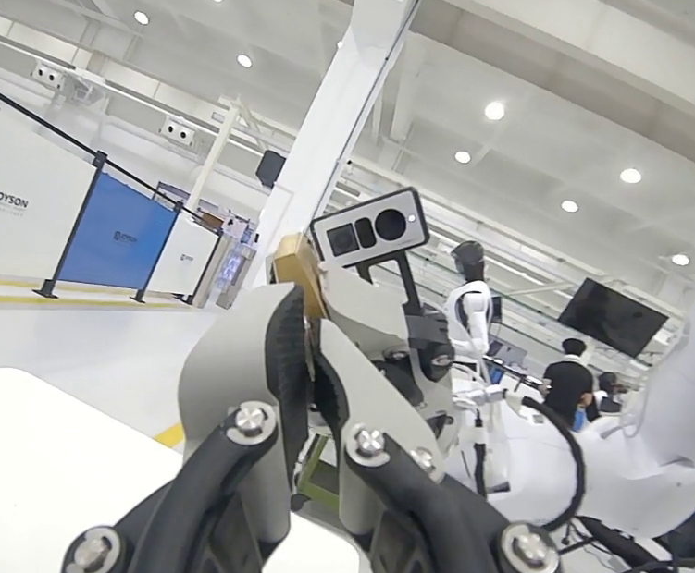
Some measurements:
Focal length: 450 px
What's the z-distance of the spot at (317, 551) from the camera?
Answer: 55 centimetres
Can you tell how far the spot at (50, 296) is from the camera?
Answer: 316 centimetres
Estimate the camera's range to the spot at (304, 558).
Answer: 52 centimetres
